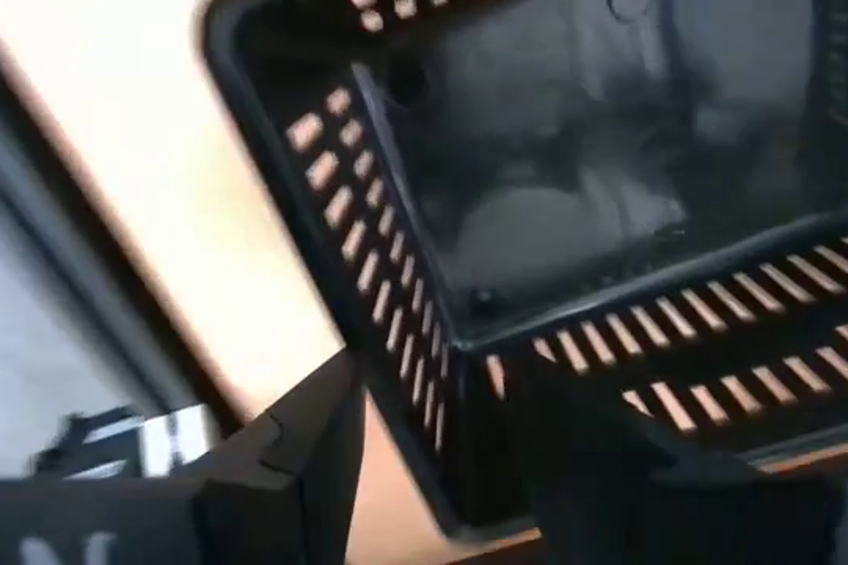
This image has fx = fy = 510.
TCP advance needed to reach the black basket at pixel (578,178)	3.7 centimeters
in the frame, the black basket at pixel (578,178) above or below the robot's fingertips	Above
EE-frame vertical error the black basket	Up: 3.5 centimeters
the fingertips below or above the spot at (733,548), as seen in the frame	Above
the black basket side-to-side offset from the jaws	Right: 3.7 centimeters
